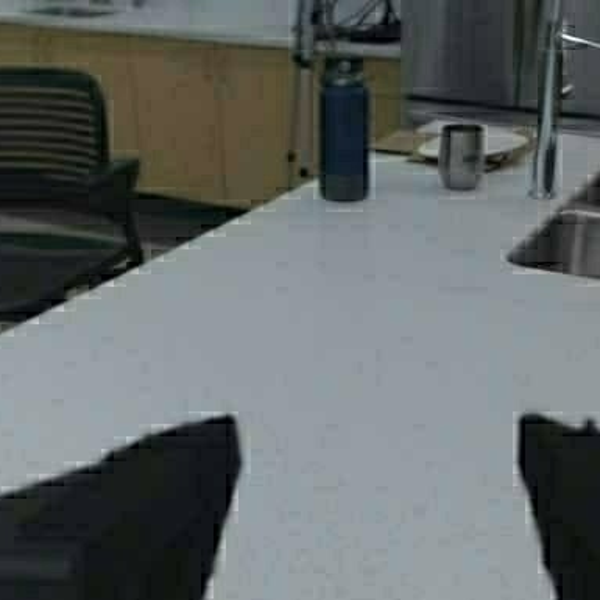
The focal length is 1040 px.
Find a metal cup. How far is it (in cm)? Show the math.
Position in the image: (462, 141)
Opposite edges: (461, 123), (461, 189)
Apparent size = 189 - 123 = 66 px
Real size ≈ 10.9 cm
Depth = focal length · real size / apparent size = 1040 · 10.9 / 66 = 171.8 cm
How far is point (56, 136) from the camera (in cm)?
222.1
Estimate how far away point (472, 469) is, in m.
0.961
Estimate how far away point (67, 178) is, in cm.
230.3
